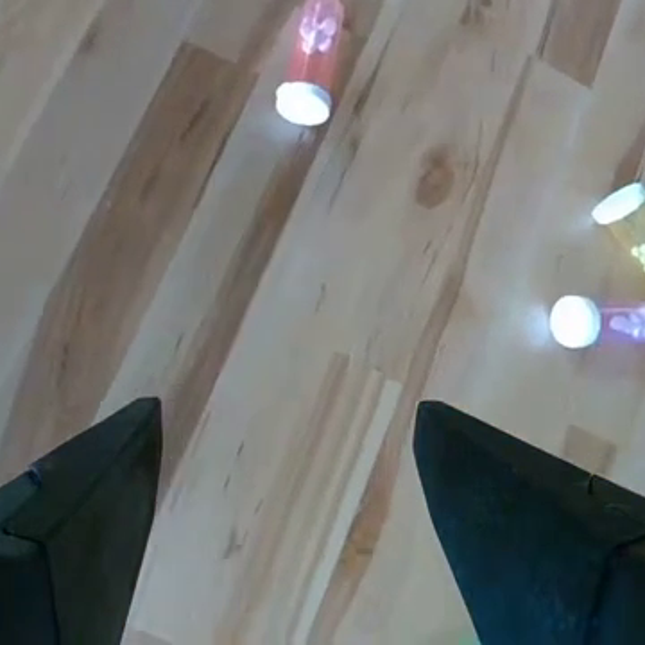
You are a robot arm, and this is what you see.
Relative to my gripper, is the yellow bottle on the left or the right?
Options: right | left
right

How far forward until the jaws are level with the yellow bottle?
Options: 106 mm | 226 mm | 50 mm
226 mm

